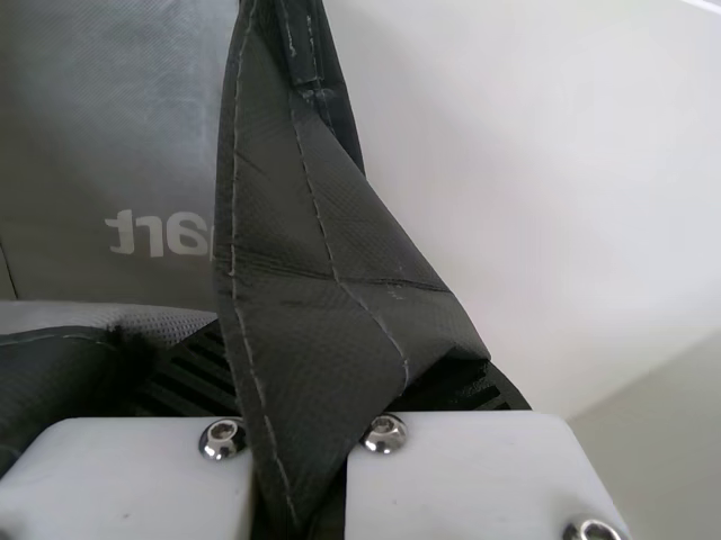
How far off is point [582, 305] from whoever took this picture in centimetres? Round it.
Answer:
Around 31 centimetres
Depth of point [588, 19] from the viewer in centimetres? Round it.
Answer:
Around 19 centimetres
Need to know if point [621, 438] is further from the camera than point [581, 80].
Answer:
Yes
What's the distance to point [478, 146] from the camera position in centimetres? Round it.
Answer:
Around 25 centimetres
What depth would a depth sensor at the camera report for point [370, 114] in centimetres? Round it.
Answer:
Around 26 centimetres
What depth does the camera see point [401, 167] at in centimetres? Round it.
Answer:
Around 28 centimetres
How much distance lies between point [401, 167] and point [478, 146], point to point in centimetres? Round it.
Answer:
Around 5 centimetres
